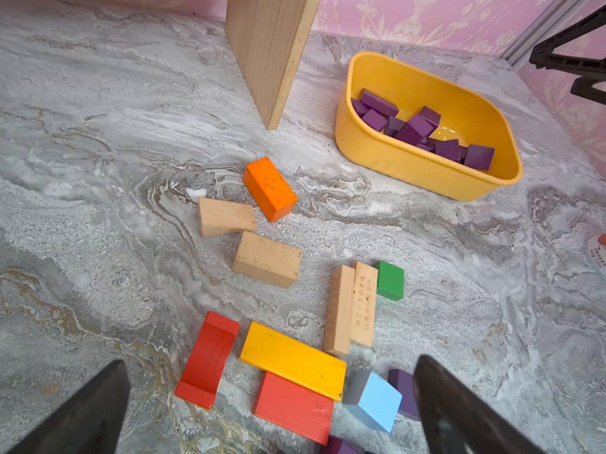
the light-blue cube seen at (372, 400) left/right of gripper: right
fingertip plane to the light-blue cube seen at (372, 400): 7.8cm
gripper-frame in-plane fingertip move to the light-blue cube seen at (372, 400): right 7.9cm and down 14.4cm
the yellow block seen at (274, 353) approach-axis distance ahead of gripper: 10.3cm
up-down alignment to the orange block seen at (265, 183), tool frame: down 3.0cm
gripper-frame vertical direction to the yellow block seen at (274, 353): down
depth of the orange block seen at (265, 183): 30.8cm
